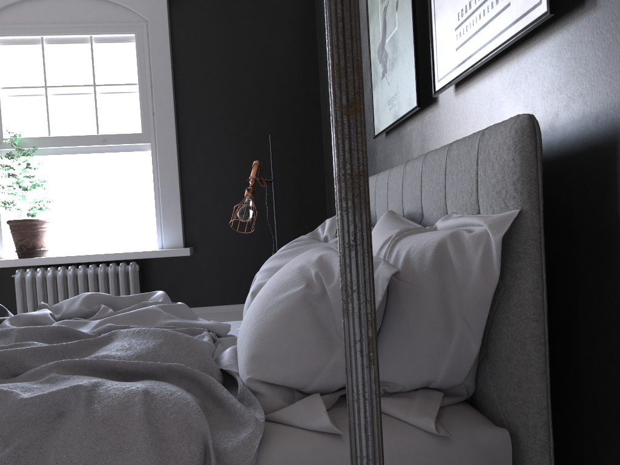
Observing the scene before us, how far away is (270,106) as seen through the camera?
521 centimetres

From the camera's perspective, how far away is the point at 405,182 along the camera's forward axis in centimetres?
204

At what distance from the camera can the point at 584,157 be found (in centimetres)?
122

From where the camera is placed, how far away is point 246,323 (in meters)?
1.61

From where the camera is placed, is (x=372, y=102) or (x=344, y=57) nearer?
(x=344, y=57)

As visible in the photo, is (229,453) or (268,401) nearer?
(229,453)

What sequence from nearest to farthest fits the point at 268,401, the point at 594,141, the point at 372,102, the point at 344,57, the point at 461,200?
the point at 344,57
the point at 594,141
the point at 268,401
the point at 461,200
the point at 372,102

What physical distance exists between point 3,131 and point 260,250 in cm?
256

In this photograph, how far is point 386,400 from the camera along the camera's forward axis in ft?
4.46

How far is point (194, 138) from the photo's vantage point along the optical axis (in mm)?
5135

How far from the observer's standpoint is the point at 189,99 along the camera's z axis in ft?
16.8

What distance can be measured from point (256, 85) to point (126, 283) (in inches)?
87.6

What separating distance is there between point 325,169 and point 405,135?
2.70 metres

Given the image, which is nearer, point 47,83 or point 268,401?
point 268,401

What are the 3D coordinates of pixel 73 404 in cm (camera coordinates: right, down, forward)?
(-56, 38, 127)

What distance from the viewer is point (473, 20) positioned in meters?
1.63

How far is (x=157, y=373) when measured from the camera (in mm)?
1498

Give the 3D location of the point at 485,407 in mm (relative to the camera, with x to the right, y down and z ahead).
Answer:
(462, 434, 1416)

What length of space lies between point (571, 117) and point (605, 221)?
0.88ft

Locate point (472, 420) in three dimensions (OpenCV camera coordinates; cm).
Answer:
(39, 43, 130)

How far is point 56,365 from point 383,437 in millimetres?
978

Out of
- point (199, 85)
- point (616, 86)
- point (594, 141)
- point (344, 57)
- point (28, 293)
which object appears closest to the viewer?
point (344, 57)

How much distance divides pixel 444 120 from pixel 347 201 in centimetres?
167
